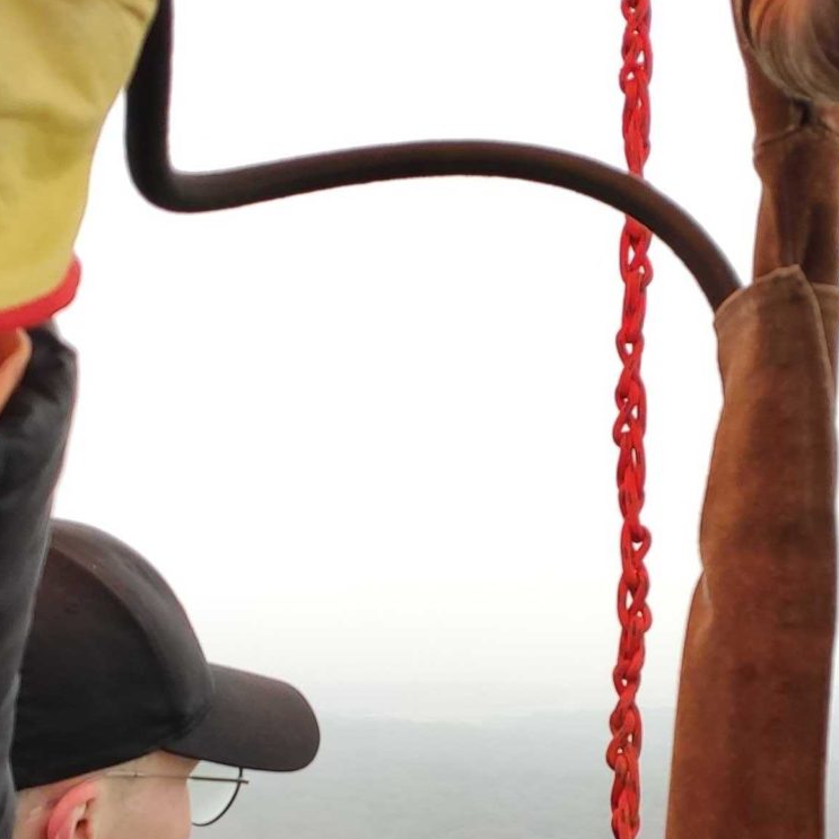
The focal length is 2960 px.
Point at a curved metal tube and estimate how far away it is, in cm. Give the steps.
Position in the image: (393, 168)
Endpoints: (128, 122), (741, 278)
Size in the image = sqrt((741 - 128)^2 + (278 - 122)^2) = 633 px
True size: about 29.5 cm
Depth = focal length * true size / size in the image = 2960 * 29.5 / 633 = 137.9 cm
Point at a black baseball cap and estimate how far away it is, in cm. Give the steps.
Position in the image: (137, 676)
Endpoints: (32, 619), (309, 763)
Size in the image = sqrt((309 - 32)^2 + (763 - 619)^2) = 312 px
True size: about 17.2 cm
Depth = focal length * true size / size in the image = 2960 * 17.2 / 312 = 163.2 cm
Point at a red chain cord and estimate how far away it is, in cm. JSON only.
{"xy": [622, 660], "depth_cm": 165.4}
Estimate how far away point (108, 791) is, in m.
1.641
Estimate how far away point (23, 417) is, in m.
1.035
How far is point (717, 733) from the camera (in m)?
1.614
